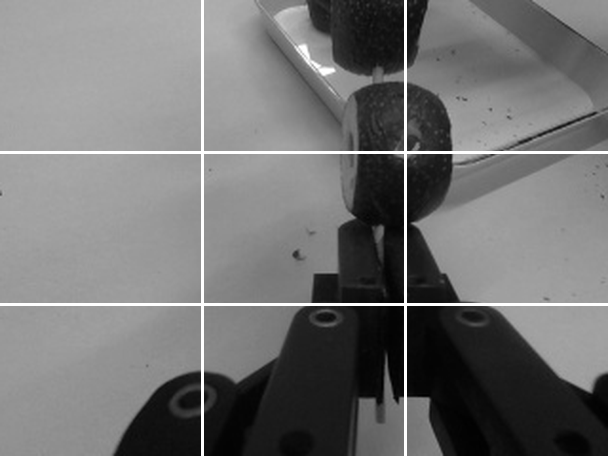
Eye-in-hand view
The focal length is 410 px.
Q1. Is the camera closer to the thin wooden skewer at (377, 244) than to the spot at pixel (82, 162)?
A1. yep

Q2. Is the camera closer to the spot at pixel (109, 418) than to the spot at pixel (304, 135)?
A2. yep

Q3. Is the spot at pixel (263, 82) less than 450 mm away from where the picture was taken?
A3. yep

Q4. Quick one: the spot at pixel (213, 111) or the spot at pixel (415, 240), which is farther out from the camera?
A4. the spot at pixel (213, 111)

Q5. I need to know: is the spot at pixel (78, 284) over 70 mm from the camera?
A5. yep

